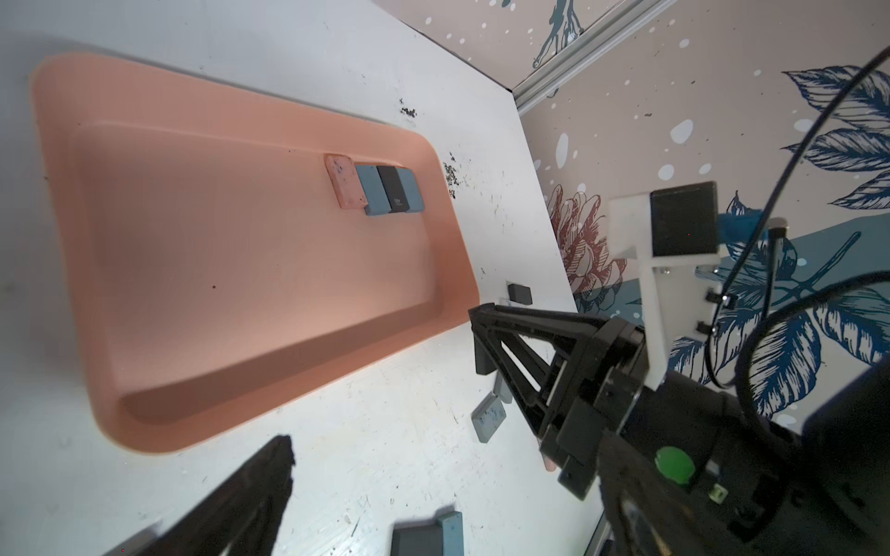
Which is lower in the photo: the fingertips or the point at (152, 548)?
the point at (152, 548)
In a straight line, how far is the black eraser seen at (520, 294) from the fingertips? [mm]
371 mm
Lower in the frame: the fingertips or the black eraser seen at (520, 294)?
the fingertips
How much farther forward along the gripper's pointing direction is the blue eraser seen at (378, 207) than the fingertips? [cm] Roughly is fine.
23 cm
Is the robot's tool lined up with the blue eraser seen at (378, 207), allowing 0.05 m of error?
no
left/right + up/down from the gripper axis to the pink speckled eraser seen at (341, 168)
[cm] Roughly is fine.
left by 9 cm, up by 4 cm
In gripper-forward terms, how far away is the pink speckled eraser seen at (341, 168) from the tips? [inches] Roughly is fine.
9 in
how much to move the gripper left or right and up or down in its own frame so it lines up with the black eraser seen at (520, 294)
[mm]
right by 112 mm, down by 142 mm
